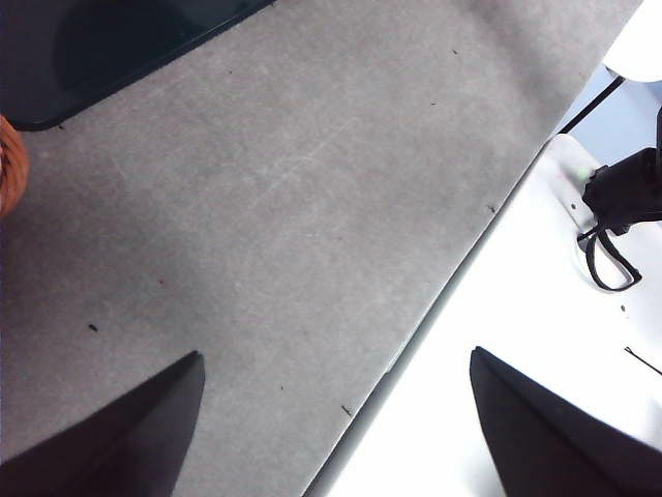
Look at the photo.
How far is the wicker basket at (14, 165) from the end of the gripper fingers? 7.1 in
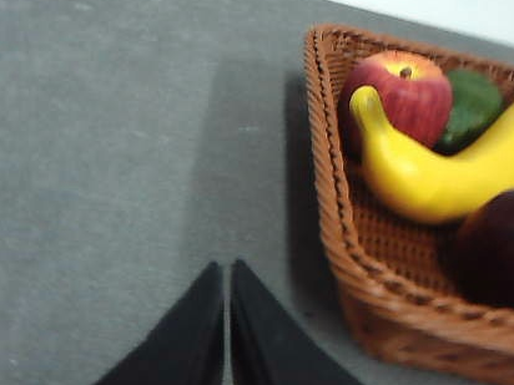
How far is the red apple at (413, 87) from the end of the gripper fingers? 10.1 in
